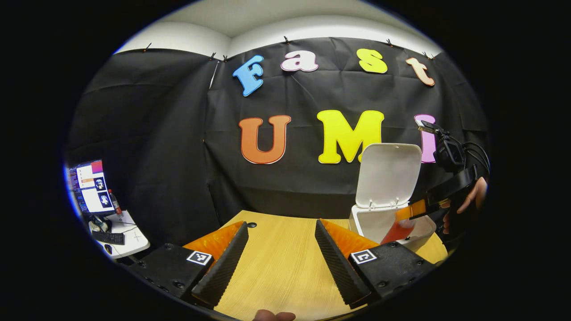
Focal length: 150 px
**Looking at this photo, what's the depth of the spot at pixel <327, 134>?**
63 centimetres

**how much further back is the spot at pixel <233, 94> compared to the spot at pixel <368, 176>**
45 centimetres

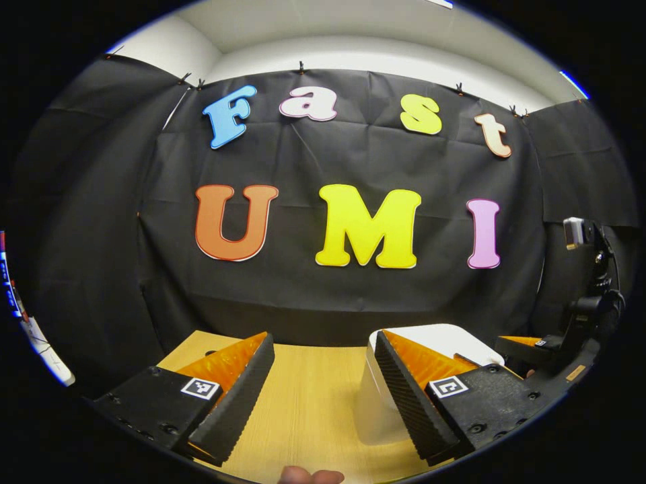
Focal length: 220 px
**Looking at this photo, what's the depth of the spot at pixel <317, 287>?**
66 centimetres

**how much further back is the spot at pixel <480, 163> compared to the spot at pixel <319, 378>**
13 centimetres

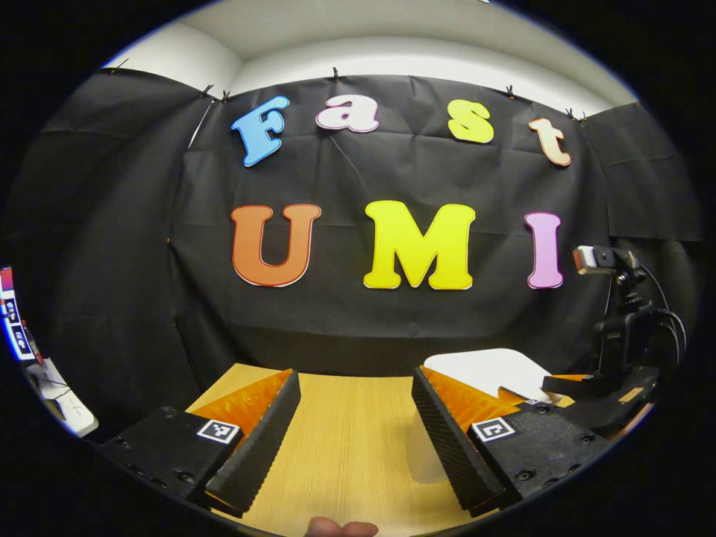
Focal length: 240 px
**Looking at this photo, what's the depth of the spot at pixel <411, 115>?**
64 centimetres

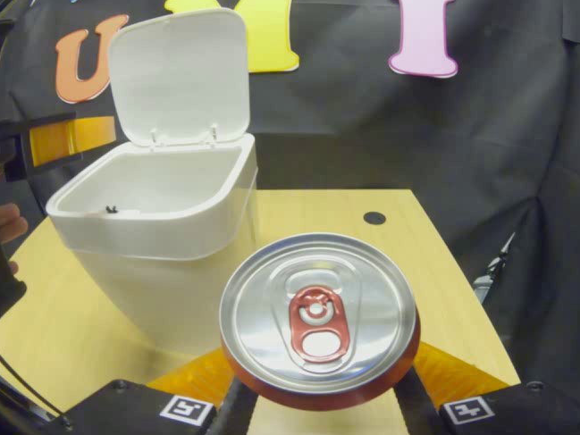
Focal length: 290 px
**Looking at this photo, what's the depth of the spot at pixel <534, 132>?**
51 centimetres

